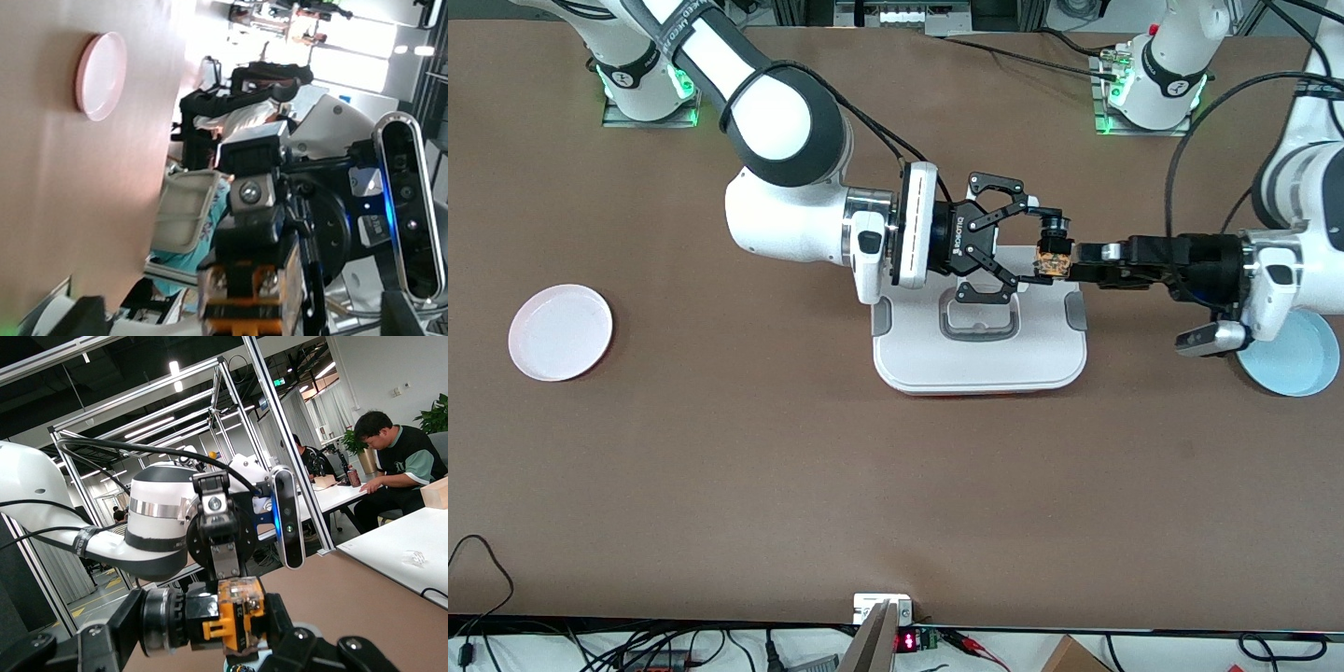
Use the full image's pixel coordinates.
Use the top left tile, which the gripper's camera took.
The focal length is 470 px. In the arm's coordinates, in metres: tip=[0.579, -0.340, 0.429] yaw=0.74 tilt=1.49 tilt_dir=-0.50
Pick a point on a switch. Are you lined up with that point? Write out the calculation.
Switch: pixel (246, 308)
Going straight down, the gripper lands at: (246, 302)
Offset right in the picture ≈ 0.003 m
Offset up in the picture ≈ 0.031 m
Picture right, in the arm's axes = (cos(yaw), sin(yaw)) = (cos(0.74), sin(0.74)) = (0.738, 0.674)
Picture up, in the arm's axes = (-sin(yaw), cos(yaw)) = (-0.674, 0.738)
Move = offset right × picture right + offset up × picture up = 0.003 × (0.738, 0.674) + 0.031 × (-0.674, 0.738) = (-0.019, 0.025) m
Target = tip + move = (0.579, -0.340) + (-0.019, 0.025) = (0.560, -0.315) m
Distance to move = √((-0.019)² + 0.025²) = 0.031 m
Lined up (within 0.02 m)? 0.031 ≥ 0.02, so no
